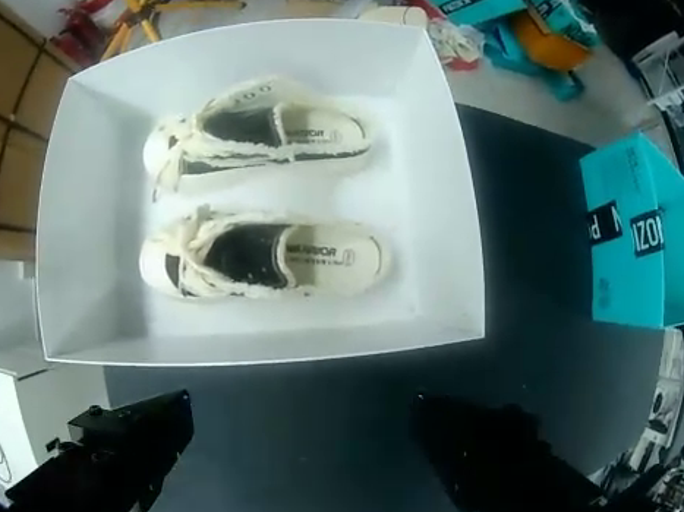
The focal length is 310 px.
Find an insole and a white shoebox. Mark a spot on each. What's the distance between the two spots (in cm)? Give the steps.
Insole: at (333, 258), depth ≈ 31.8 cm
White shoebox: at (101, 316), depth ≈ 30.8 cm
Difference in the image plane ≈ 27.4 cm
Depth difference = 31.8 - 30.8 = 1.0 cm
Distance = sqrt(difference in the image plane^2 + depth difference^2) = sqrt(27.4^2 + 1.0^2) = 27.4 cm
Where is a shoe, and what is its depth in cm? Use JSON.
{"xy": [211, 255], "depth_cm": 27.7}
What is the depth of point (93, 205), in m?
0.29
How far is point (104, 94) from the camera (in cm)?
24.1
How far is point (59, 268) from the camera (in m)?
0.24
